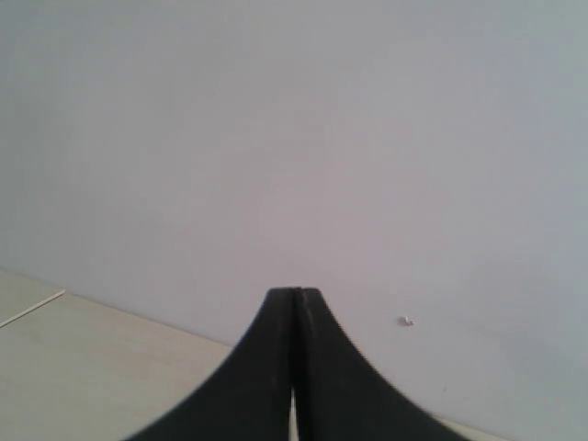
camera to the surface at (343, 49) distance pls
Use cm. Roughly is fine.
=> approx. 58 cm
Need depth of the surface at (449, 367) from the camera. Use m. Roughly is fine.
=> approx. 0.65 m
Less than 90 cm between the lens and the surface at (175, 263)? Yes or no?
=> yes
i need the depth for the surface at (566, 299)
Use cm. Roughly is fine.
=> approx. 62 cm
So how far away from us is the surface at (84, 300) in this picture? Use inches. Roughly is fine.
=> approx. 27 in
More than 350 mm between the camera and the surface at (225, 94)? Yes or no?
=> yes
